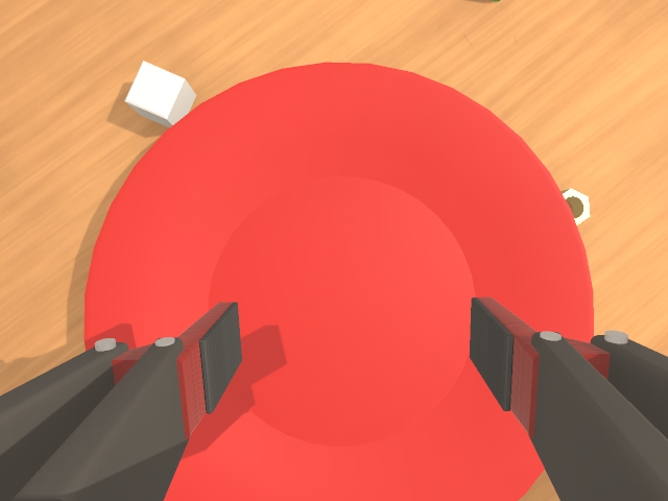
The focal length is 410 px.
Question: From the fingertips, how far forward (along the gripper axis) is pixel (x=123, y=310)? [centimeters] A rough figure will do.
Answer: 6 cm

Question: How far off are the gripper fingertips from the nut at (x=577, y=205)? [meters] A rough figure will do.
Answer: 0.17 m

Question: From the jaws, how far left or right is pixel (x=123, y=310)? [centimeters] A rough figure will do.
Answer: left by 12 cm

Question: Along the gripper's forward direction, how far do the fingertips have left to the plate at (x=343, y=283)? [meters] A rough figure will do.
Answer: 0.09 m

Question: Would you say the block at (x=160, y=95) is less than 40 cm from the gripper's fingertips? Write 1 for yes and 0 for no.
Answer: 1

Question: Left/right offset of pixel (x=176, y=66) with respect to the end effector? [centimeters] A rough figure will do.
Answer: left by 10 cm

